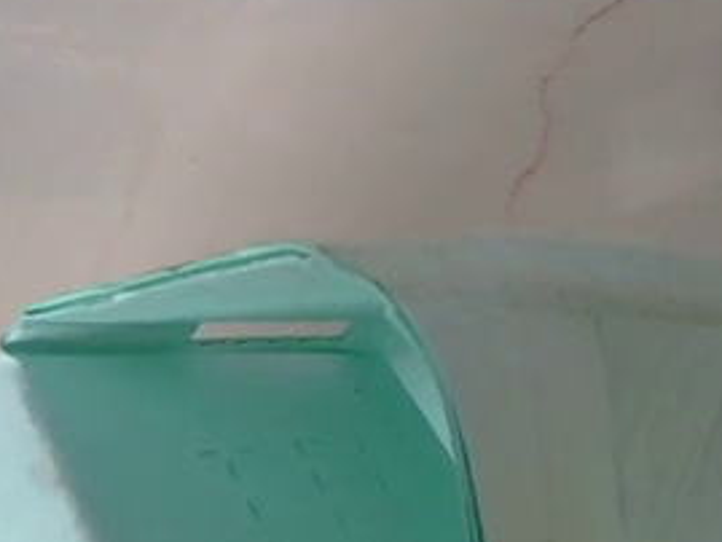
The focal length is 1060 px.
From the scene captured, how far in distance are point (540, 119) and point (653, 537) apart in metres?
0.102

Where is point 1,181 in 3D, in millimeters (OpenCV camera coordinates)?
(-103, -26, 329)

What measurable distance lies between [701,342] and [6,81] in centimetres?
27.2

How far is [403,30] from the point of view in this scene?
0.205m

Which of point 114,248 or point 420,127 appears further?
point 114,248

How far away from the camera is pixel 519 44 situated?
18.4cm

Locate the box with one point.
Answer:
[256,519]

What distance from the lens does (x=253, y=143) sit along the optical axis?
0.789 feet

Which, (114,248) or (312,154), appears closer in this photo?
(312,154)

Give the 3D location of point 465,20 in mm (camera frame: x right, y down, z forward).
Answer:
(19, -46, 194)

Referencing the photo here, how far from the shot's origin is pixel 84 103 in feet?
0.961

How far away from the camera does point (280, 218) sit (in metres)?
0.235

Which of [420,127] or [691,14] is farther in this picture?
[420,127]

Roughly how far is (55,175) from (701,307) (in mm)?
242

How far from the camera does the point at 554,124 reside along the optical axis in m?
0.179

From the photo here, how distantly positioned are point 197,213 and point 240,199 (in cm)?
1.6

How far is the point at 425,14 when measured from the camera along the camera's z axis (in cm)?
20.1

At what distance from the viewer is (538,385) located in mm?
76
